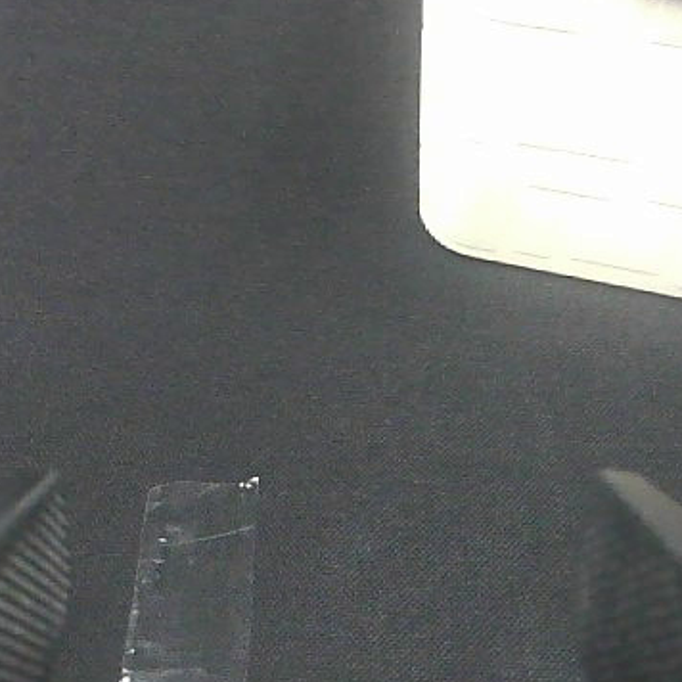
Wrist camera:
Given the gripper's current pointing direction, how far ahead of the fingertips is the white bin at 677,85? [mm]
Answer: 239 millimetres.
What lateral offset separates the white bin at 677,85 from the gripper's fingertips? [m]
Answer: Estimate: 0.130 metres to the right.
